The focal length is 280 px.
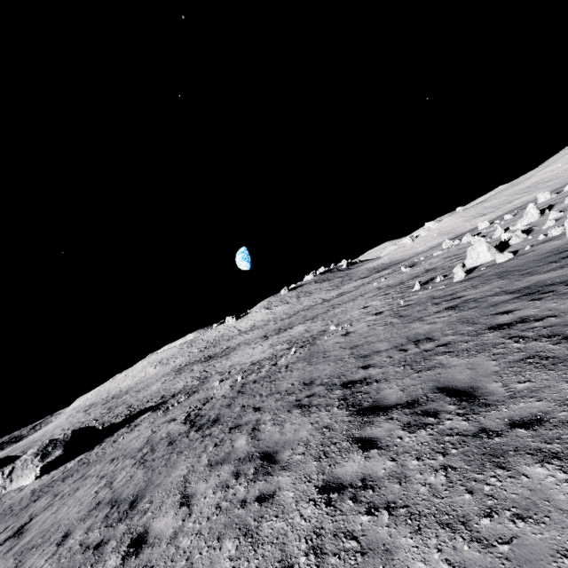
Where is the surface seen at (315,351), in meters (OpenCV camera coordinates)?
(1.70, 3.61, 15.31)

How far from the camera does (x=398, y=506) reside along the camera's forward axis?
3.44 m

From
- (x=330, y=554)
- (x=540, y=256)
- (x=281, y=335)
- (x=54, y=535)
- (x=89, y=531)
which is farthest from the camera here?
(x=281, y=335)

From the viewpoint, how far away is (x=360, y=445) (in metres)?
5.00

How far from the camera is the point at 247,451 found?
7027 millimetres

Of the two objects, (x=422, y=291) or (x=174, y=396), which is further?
(x=174, y=396)

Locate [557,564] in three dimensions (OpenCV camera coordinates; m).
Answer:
(2.15, 2.21, 2.23)

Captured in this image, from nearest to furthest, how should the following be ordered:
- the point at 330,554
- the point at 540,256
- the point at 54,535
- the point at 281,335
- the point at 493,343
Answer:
1. the point at 330,554
2. the point at 493,343
3. the point at 54,535
4. the point at 540,256
5. the point at 281,335

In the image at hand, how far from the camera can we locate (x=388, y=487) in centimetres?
379

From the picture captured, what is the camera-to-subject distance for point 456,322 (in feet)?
29.3

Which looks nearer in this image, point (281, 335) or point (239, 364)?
point (239, 364)

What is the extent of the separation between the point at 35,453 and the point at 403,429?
2822 cm

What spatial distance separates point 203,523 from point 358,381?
16.1ft

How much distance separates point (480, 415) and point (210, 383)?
22429 millimetres

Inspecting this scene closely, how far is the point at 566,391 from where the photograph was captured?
3947mm

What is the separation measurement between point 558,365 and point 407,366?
10.5ft

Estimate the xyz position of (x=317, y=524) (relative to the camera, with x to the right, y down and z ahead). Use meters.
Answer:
(0.44, 3.18, 3.76)

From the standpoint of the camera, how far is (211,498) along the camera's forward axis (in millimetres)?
5652

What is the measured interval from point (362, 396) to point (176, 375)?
1814 inches

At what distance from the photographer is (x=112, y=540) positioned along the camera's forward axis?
5898 mm

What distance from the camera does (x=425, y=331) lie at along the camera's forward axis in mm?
9570

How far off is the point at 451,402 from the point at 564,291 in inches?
205

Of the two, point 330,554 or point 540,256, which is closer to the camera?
point 330,554
